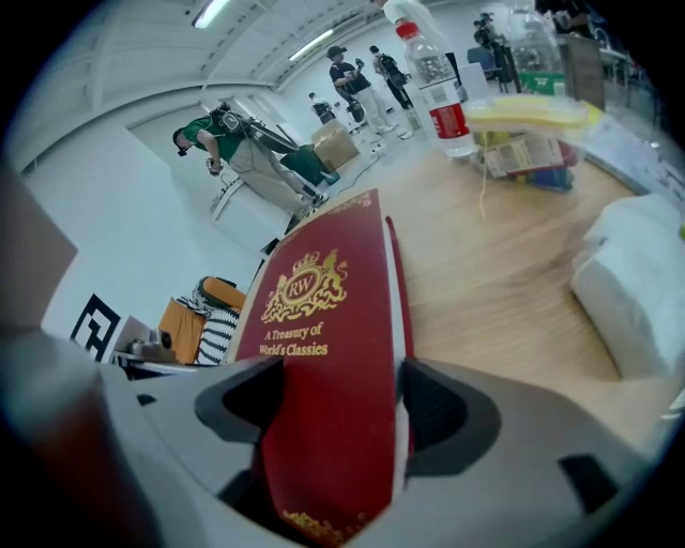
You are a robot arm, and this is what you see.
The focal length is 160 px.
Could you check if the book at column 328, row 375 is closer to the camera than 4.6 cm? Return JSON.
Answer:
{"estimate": false}
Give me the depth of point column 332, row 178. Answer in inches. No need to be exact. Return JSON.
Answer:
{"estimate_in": 78}
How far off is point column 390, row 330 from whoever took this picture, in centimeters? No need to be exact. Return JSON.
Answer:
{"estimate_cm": 8}
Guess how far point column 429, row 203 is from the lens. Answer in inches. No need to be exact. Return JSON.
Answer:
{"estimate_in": 8}
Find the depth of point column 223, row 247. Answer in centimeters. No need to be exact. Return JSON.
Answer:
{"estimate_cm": 143}
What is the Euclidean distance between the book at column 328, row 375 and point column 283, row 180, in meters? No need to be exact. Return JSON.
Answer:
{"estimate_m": 1.77}
